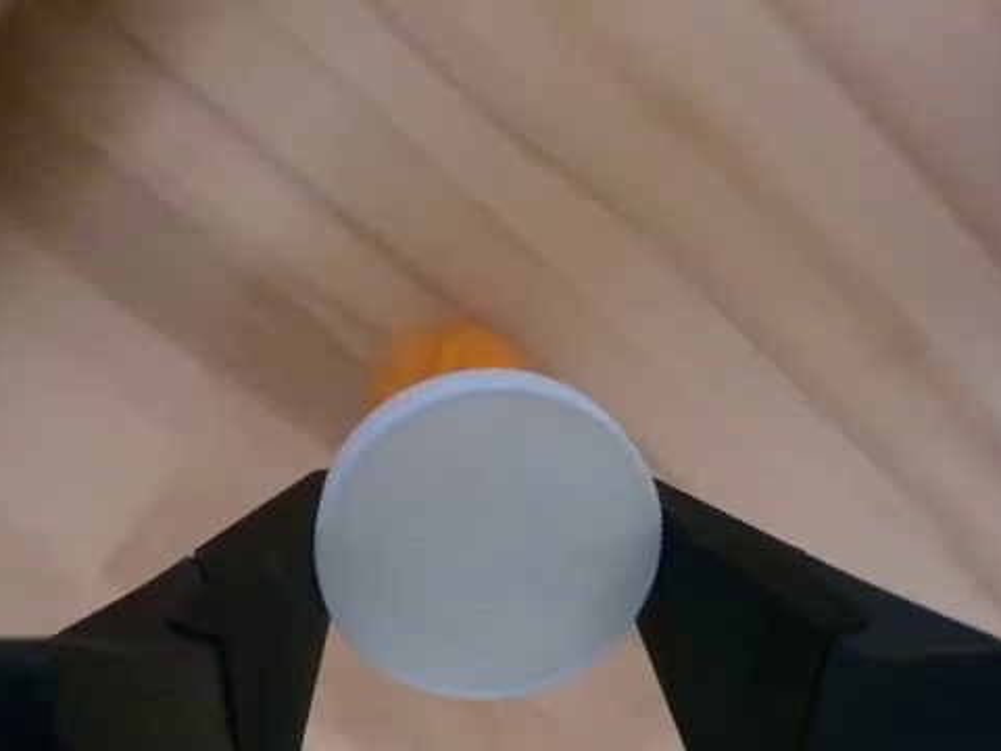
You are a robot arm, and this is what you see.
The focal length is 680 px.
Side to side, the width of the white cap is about 4.4cm.
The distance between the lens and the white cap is 8.4cm.
